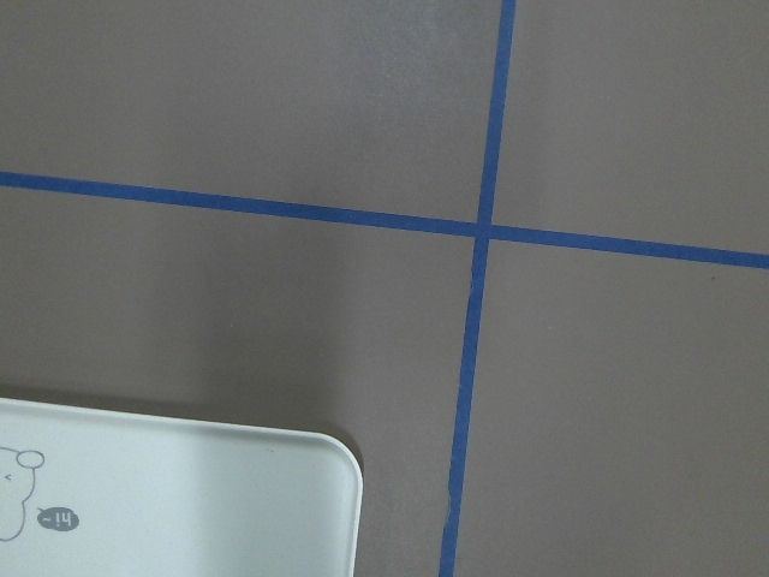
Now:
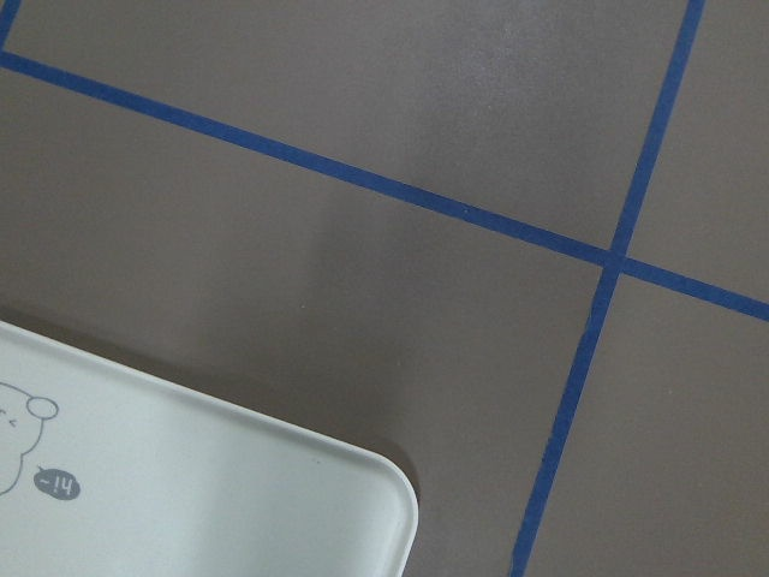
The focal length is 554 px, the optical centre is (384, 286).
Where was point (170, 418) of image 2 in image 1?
[140, 443]
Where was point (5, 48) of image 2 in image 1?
out of view
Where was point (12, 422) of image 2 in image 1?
[8, 477]
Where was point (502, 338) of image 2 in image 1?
[403, 314]
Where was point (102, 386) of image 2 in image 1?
[77, 429]
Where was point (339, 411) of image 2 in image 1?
[281, 405]
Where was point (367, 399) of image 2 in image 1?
[301, 390]
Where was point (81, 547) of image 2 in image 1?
[90, 566]
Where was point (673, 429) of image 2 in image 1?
[559, 358]
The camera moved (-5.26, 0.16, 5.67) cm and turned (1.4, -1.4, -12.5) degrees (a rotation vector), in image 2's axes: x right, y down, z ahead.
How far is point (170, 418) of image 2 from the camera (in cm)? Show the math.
Match in image 1: (140, 443)
Lens distortion: small
Corrected for the turn = (140, 443) rotated by (-1.4, 1.4, 12.5) degrees = (125, 401)
Disparity in x = 125 - 170 = -45 px
Pixels from centre = 125 - 384 = -259 px
Depth = (focal length * move right - pixels from centre * move ahead) / disparity = (554 * (-5.26) - (-259) * 5.67) / (-45) = (-2914.04 - (-1468.53)) / (-45) = -1445.51 / (-45) = 32.1 cm
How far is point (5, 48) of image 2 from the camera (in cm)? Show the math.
Match in image 1: out of view, so can't triangulate
Depth by eye: about 34.1 cm
